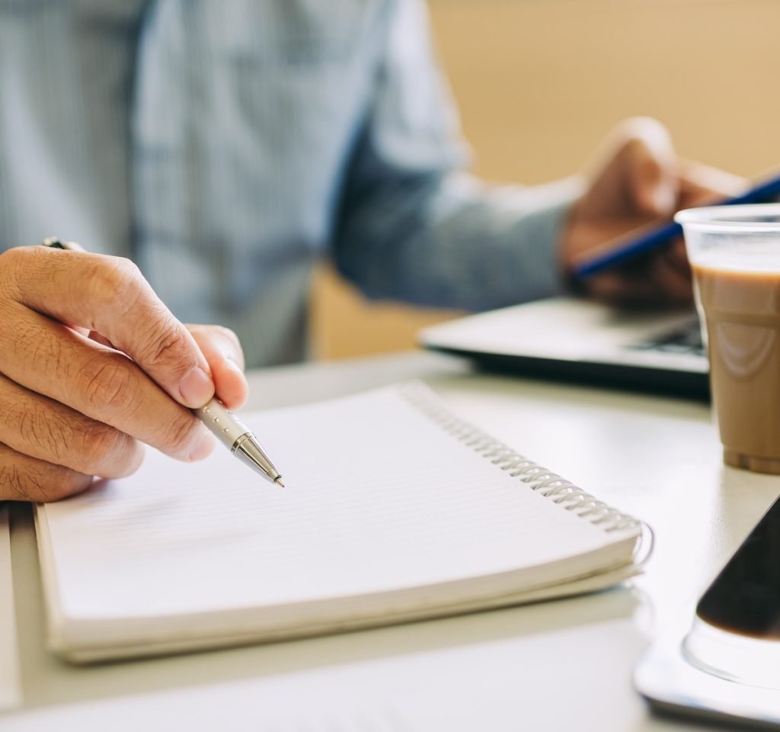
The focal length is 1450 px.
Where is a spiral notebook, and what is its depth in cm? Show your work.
Pixel: (321, 532)
Endpoints: (45, 569), (640, 523)
Span in pixels = sqrt((640 - 45)**2 + (569 - 523)**2) = 597 px
Actual span ~ 16.6 cm
Distance from the camera = focal length * actual span / span in pixels = 1450 * 16.6 / 597 = 40.3 cm
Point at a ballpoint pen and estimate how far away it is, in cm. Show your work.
Pixel: (220, 420)
Endpoints: (52, 237), (283, 486)
Span in pixels = sqrt((283 - 52)**2 + (486 - 237)**2) = 340 px
Actual span ~ 10.2 cm
Distance from the camera = focal length * actual span / span in pixels = 1450 * 10.2 / 340 = 43.5 cm
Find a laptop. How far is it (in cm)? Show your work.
Pixel: (583, 344)
Endpoints: (422, 330), (705, 356)
Span in pixels = sqrt((705 - 422)**2 + (356 - 330)**2) = 284 px
Actual span ~ 12.1 cm
Distance from the camera = focal length * actual span / span in pixels = 1450 * 12.1 / 284 = 61.8 cm
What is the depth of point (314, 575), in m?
0.386
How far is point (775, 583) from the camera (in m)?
0.379
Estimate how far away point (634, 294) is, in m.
0.715
